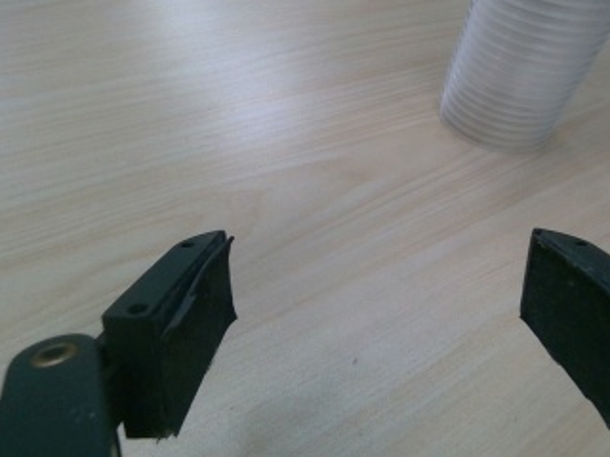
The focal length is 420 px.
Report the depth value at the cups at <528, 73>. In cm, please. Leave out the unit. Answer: 19.4
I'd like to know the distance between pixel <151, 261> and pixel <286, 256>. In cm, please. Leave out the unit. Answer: 5.6
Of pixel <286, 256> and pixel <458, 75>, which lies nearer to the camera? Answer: pixel <286, 256>
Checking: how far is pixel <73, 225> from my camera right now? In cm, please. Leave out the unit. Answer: 18.8
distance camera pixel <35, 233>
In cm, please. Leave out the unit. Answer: 18.5
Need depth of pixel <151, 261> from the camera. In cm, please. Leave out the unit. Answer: 17.7
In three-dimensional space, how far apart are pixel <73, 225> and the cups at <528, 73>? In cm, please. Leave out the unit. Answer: 22.3
